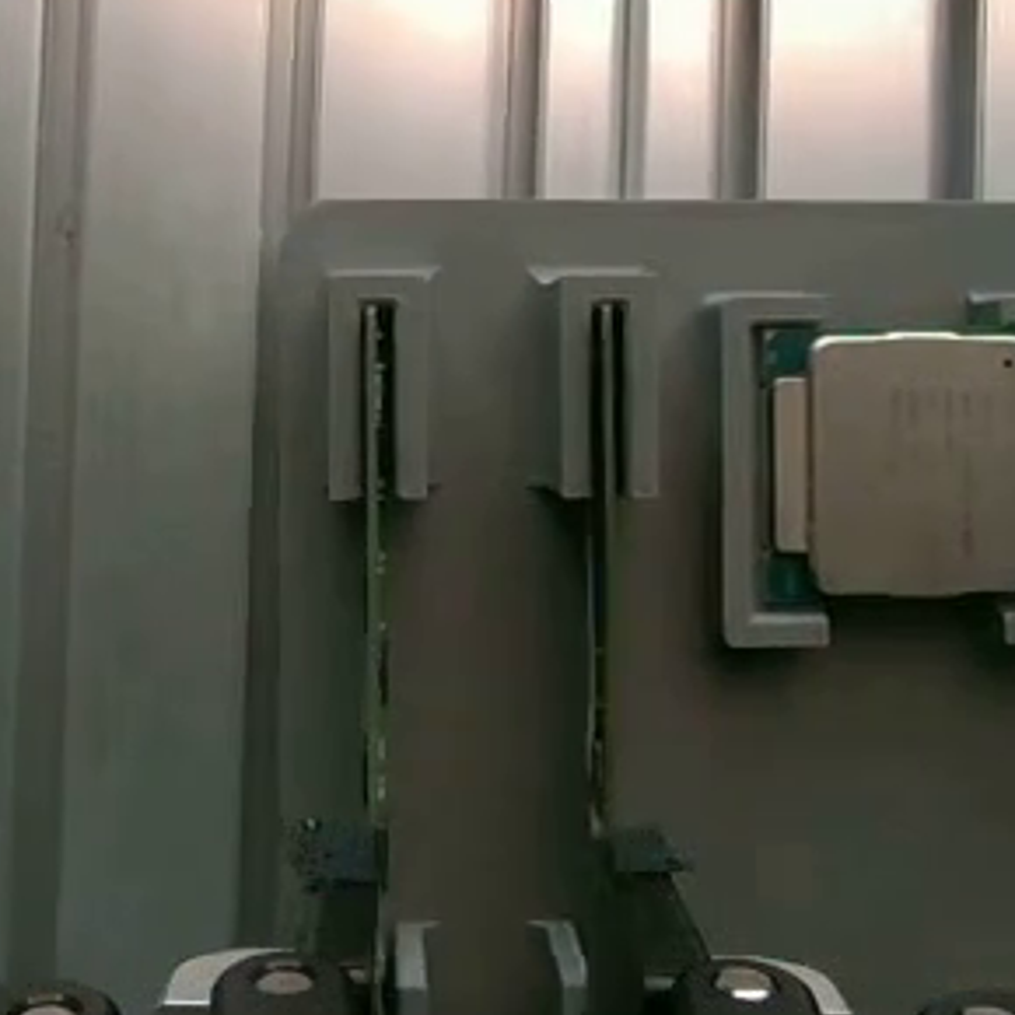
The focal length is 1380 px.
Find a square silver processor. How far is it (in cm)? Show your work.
Position in the image: (922, 418)
Edge pixels: (918, 333), (927, 595)
Apparent span = √((927 - 918)² + (595 - 333)²) = 262 px
True span ≈ 4.3 cm
Distance = focal length · true span / apparent span = 1380 · 4.3 / 262 = 22.6 cm
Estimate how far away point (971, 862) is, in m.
0.239
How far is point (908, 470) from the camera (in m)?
0.226
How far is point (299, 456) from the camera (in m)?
0.239
